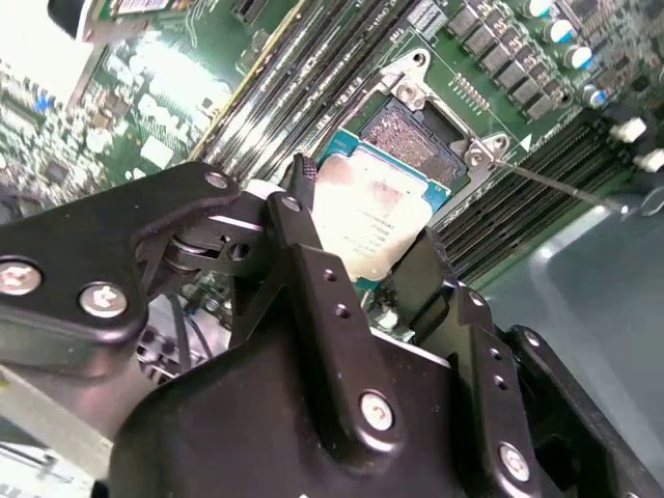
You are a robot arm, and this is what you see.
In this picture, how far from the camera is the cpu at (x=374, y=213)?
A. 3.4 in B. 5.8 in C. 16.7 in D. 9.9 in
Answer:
B. 5.8 in
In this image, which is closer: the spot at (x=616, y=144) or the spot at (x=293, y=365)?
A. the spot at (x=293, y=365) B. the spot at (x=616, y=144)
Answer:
A. the spot at (x=293, y=365)
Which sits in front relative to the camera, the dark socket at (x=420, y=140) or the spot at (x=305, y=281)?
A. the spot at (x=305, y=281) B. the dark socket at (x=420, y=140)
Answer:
A. the spot at (x=305, y=281)
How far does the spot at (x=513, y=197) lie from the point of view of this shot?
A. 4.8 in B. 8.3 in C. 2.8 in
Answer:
B. 8.3 in
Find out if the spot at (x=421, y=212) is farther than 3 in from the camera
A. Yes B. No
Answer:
A. Yes
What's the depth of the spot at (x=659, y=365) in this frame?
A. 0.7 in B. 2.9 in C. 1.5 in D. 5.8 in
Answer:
D. 5.8 in
